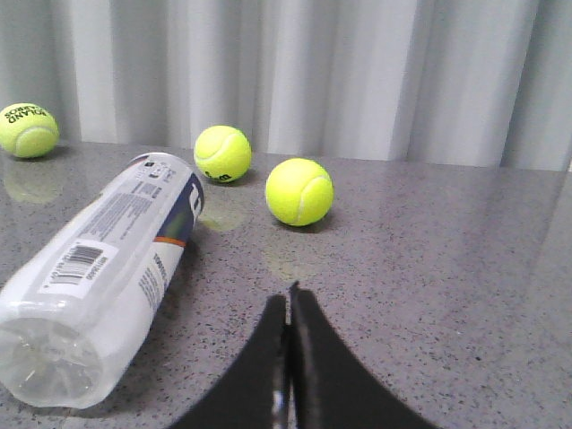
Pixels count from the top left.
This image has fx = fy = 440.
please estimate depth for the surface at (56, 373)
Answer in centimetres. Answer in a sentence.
The surface at (56, 373) sits 22.4 cm from the camera.
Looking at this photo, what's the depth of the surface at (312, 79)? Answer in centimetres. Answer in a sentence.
In camera coordinates, the surface at (312, 79) has a depth of 63.7 cm.
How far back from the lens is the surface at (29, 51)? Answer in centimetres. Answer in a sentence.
From the lens, the surface at (29, 51) is about 59.9 cm away.
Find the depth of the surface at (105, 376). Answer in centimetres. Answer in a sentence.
The surface at (105, 376) lies at roughly 22.1 cm from the camera.
